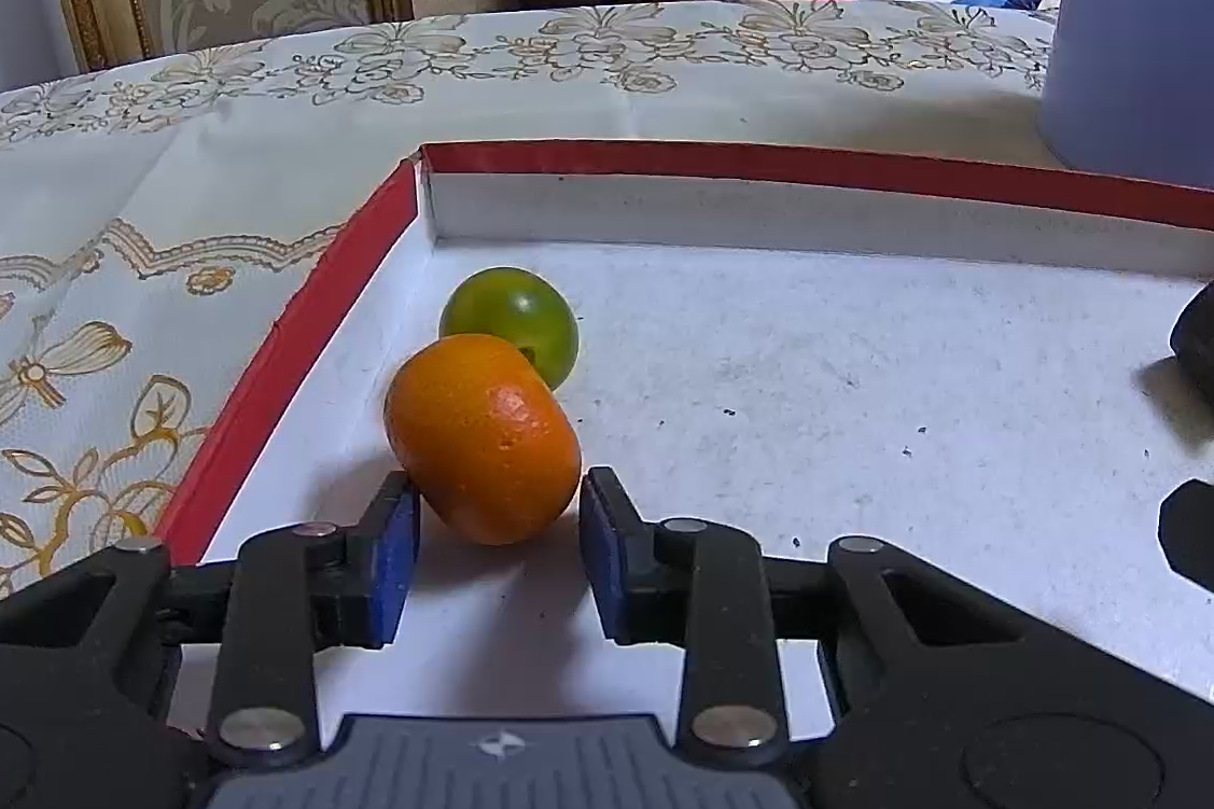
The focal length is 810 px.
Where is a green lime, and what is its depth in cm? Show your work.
Location: (504, 303)
Edges: (456, 289), (578, 348)
Apparent size = √((578 - 456)² + (348 - 289)²) = 136 px
True size ≈ 3.4 cm
Depth = focal length · true size / apparent size = 810 · 3.4 / 136 = 20.2 cm
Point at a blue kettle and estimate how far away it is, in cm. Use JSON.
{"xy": [1162, 103], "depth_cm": 24.0}
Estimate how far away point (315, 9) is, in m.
0.87
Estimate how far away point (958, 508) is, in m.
0.16
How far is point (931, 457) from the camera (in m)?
0.17
